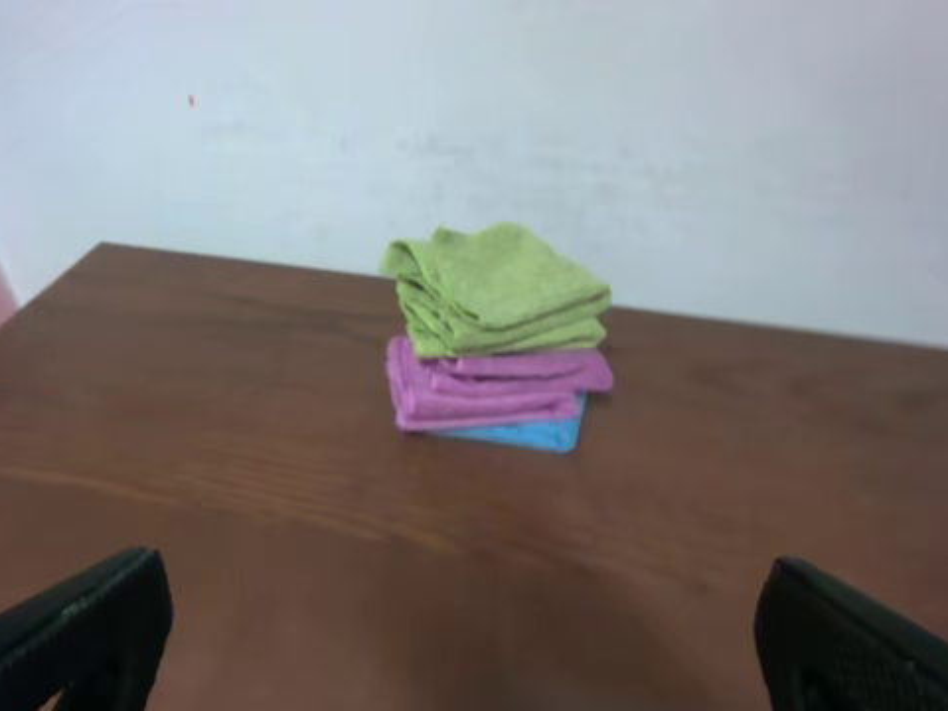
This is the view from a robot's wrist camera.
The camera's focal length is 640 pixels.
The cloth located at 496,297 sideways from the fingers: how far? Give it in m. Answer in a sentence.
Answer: Relative to the jaws, the side-to-side position of the cloth located at 496,297 is 0.03 metres to the right.
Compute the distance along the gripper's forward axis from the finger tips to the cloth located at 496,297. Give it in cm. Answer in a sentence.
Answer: The cloth located at 496,297 lies ahead of the gripper tips, along the gripper axis, by 41 centimetres.
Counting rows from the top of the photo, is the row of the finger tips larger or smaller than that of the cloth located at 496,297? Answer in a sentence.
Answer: The row number is larger for the finger tips.
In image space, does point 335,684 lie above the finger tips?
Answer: No.
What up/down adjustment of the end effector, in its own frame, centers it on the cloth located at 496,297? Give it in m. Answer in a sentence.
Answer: For the arm to point straight at the cloth located at 496,297, its up/down shift in the gripper's own frame is 0.11 metres down.
